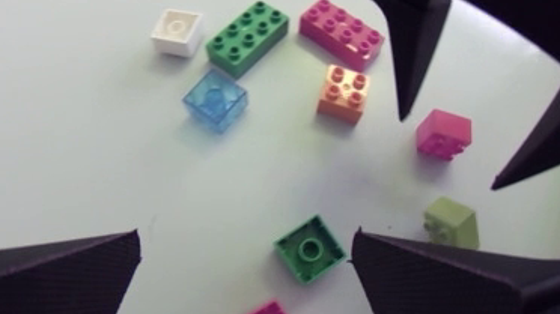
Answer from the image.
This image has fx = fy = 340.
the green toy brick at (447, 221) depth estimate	0.17 m
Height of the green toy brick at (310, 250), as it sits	0.02 m
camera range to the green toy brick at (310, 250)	0.19 m
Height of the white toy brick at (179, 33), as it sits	0.02 m
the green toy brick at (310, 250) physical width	0.03 m
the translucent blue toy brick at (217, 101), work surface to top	0.02 m
